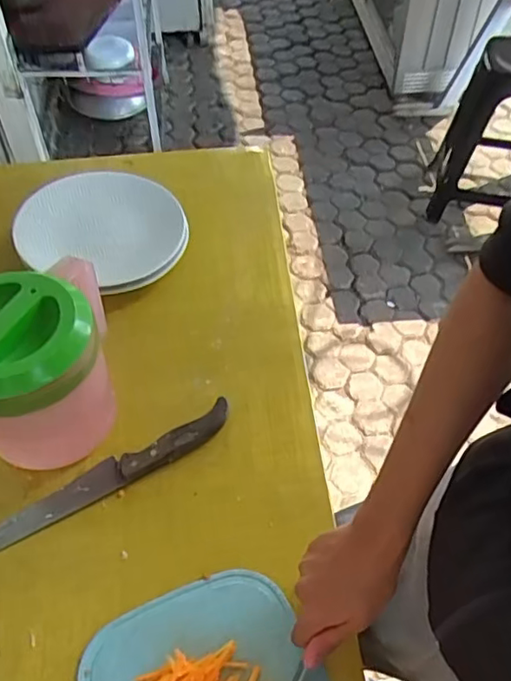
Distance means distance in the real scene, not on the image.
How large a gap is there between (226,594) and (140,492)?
131 millimetres

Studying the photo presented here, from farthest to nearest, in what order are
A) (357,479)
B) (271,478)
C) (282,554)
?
1. (357,479)
2. (271,478)
3. (282,554)

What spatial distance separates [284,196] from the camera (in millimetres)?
2209

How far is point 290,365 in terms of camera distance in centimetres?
67.0

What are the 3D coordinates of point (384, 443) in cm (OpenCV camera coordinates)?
(33.6, 26.8, 152.3)

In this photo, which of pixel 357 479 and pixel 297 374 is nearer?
pixel 297 374

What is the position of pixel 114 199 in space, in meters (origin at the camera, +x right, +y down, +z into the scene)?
(-0.186, -0.183, 0.823)

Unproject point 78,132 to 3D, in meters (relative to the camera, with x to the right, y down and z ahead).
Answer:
(-0.685, -0.801, 2.455)

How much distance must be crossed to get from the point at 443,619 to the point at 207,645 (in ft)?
0.694

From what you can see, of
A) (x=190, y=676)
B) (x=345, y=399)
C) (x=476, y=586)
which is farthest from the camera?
(x=345, y=399)

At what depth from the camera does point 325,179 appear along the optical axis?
7.725 ft

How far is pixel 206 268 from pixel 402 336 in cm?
116.3

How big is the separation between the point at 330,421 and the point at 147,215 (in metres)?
0.911

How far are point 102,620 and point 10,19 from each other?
1.218 m

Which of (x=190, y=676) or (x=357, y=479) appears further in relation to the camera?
(x=357, y=479)

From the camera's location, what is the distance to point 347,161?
96.37 inches

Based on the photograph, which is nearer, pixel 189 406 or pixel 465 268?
pixel 189 406

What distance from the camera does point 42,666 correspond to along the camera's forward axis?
1.539ft

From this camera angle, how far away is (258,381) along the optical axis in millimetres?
663

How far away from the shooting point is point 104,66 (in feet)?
6.119

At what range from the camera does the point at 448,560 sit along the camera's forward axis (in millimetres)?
379

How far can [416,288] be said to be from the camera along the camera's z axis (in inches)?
76.88

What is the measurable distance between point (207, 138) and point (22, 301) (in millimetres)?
2217
